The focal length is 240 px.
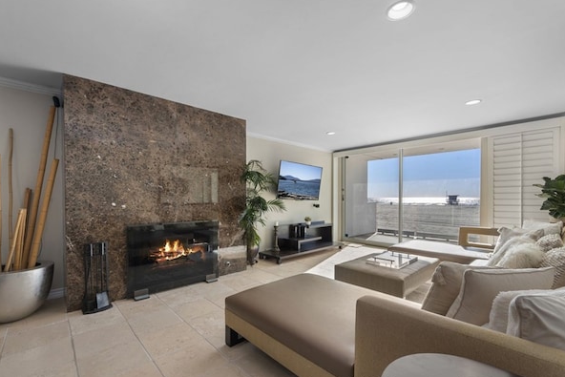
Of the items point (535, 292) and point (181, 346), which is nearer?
point (535, 292)

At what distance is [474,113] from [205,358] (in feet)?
14.6

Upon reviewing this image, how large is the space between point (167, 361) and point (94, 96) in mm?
2657

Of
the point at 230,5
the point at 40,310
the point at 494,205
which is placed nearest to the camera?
the point at 230,5

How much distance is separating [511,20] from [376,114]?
191cm

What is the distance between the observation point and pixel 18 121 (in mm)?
2603

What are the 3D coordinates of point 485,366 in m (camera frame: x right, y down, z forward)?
(0.69, 0.61, 0.83)

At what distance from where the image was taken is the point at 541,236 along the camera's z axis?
90.1 inches

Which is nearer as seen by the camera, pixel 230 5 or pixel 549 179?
pixel 230 5

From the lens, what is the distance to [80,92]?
2.52 m

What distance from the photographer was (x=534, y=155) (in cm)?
380

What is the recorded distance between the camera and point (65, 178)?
96.0 inches

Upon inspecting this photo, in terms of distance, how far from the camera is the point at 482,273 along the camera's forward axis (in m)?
1.10

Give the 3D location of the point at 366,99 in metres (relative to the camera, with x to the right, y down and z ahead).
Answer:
(1.04, -1.11, 3.05)

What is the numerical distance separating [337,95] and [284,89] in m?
0.66

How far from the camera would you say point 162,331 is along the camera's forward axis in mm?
2111

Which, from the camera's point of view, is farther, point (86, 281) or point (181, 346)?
point (86, 281)

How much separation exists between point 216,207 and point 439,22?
315cm

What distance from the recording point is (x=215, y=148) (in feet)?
11.8

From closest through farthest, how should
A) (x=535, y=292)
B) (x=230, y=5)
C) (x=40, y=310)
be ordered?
1. (x=535, y=292)
2. (x=230, y=5)
3. (x=40, y=310)

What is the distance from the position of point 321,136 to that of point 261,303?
3.79 m

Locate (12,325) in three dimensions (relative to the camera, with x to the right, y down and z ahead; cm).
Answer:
(-244, 124, 219)

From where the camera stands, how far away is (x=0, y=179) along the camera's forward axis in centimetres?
246
